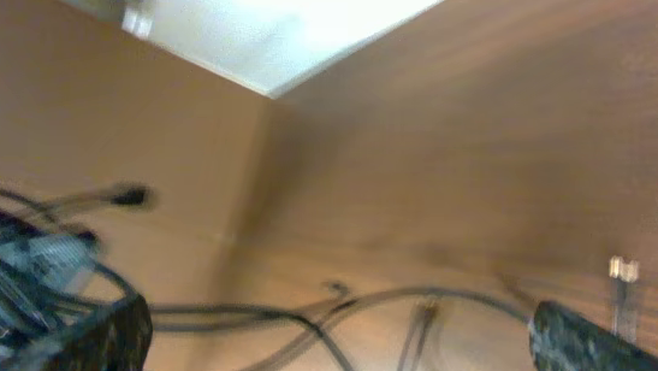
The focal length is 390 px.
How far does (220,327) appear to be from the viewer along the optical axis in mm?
889

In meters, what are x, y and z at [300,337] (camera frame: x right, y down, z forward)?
(-0.044, 0.235, 0.610)

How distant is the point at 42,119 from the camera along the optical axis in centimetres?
84.2

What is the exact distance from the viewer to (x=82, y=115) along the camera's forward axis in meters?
0.881

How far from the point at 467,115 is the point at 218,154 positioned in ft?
2.424

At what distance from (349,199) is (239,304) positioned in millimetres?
391

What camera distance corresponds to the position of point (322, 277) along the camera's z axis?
1.998 ft

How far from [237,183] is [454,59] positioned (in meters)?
0.710

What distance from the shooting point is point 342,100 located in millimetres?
734

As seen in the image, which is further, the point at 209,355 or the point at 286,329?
the point at 209,355

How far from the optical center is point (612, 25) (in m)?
0.342

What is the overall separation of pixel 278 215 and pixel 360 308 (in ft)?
1.148

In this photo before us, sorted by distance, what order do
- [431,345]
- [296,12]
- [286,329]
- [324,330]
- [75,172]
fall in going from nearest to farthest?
[431,345] → [324,330] → [286,329] → [296,12] → [75,172]

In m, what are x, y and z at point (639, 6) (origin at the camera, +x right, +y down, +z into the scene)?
(0.273, -0.157, 0.327)

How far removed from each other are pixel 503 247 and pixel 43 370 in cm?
37.3

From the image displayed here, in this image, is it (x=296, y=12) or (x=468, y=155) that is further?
(x=296, y=12)

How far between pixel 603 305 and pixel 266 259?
61.1cm

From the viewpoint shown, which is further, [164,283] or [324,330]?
[164,283]

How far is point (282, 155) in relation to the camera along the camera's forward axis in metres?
0.894

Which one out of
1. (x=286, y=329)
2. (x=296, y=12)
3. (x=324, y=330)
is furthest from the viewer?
(x=296, y=12)

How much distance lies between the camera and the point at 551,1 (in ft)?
1.328

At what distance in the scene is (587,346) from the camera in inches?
2.90

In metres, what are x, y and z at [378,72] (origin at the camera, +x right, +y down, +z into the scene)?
(0.084, -0.192, 0.660)
